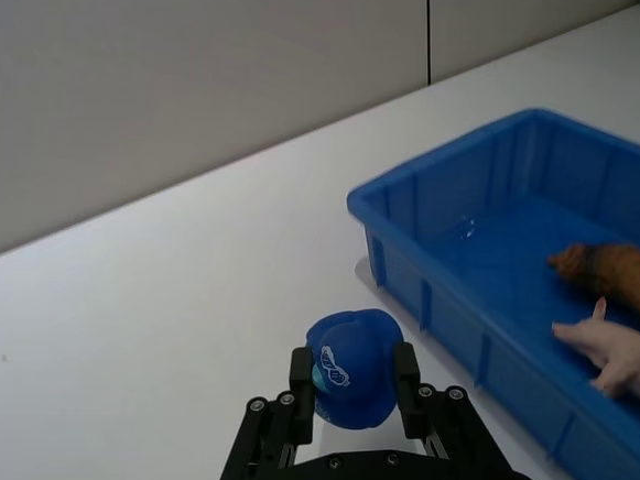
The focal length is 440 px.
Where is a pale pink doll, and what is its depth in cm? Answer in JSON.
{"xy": [629, 355], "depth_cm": 20.4}
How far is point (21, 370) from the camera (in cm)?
27.5
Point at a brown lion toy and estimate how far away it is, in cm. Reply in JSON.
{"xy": [629, 276], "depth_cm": 23.5}
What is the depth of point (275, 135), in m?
0.475
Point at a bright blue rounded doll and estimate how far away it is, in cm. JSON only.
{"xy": [351, 368], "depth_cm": 16.2}
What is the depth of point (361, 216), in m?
0.245
